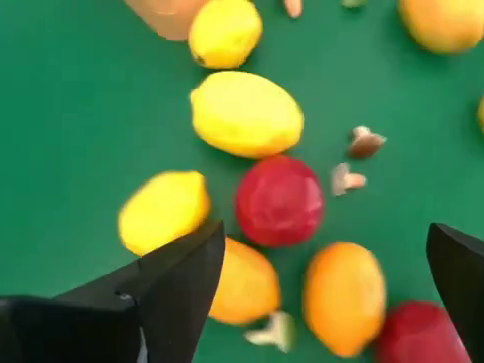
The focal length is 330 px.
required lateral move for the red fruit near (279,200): Left.
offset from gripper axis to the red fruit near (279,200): 0.018m left; 0.029m down.
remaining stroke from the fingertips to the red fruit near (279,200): 0.106m.
